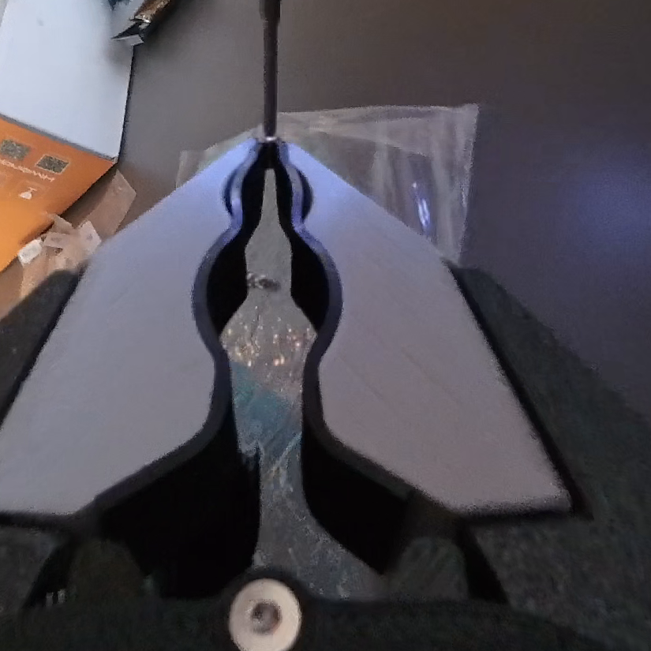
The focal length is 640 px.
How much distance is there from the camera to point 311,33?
24.8 centimetres

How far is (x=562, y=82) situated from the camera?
0.160 metres

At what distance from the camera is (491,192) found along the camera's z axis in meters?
0.170

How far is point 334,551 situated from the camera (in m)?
0.186

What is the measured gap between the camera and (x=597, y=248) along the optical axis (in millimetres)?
147

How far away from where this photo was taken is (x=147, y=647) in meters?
0.054

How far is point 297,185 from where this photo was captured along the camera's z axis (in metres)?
0.114

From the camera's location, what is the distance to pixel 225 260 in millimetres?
98

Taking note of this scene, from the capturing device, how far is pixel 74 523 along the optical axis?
0.066 metres
